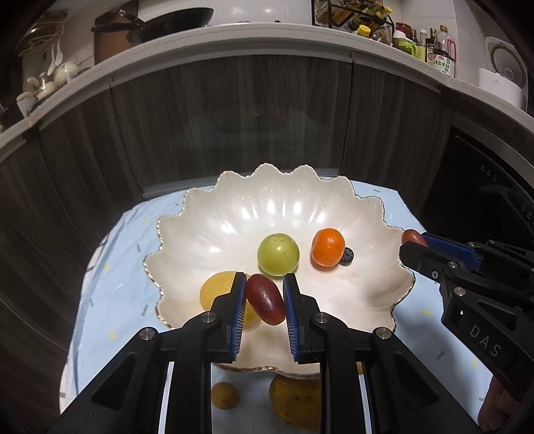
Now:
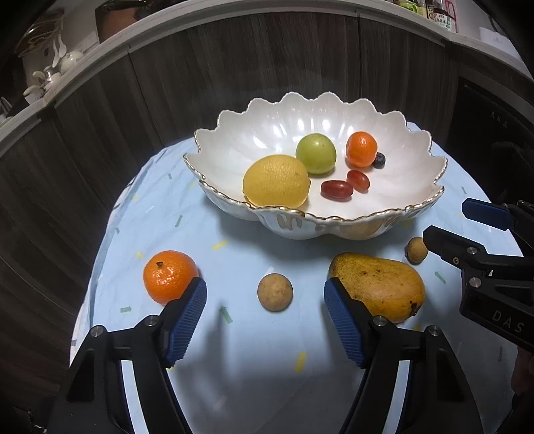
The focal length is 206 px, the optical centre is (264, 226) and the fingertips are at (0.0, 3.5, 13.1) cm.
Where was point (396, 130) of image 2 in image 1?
[368, 224]
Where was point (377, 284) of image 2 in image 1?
[305, 409]
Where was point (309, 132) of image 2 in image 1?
[279, 219]
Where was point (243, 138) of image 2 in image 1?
[211, 221]
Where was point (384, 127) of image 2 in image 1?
[357, 218]
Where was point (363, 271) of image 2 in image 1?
[296, 397]
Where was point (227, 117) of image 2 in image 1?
[194, 196]
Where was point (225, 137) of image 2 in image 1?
[191, 221]
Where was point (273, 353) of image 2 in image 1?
out of view
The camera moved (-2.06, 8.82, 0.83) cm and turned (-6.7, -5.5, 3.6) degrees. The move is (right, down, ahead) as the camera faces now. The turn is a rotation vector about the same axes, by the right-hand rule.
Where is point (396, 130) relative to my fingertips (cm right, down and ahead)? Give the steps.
Same point in image 1: (368, 224)
Lens distortion: too large to triangulate
Depth ≈ 21.6 cm
Right of the camera ≈ 18.1 cm
Down from the camera ≈ -13.3 cm
From the fingertips = (right, down, depth) - fingertips = (18.1, -13.3, 21.6) - (0.0, 3.5, 13.1) = (18.1, -16.8, 8.5) cm
Would the fingertips close on that exact spot? no
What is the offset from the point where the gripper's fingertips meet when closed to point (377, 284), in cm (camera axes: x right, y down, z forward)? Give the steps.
Same point in image 1: (305, 409)
Lens distortion: too large to triangulate
Depth ≈ 11.3 cm
Right of the camera ≈ 7.2 cm
Down from the camera ≈ 3.7 cm
From the fingertips = (right, down, depth) - fingertips = (7.2, 3.7, 11.3) - (0.0, 3.5, 13.1) = (7.2, 0.2, -1.8) cm
Would the fingertips close on that exact spot? no
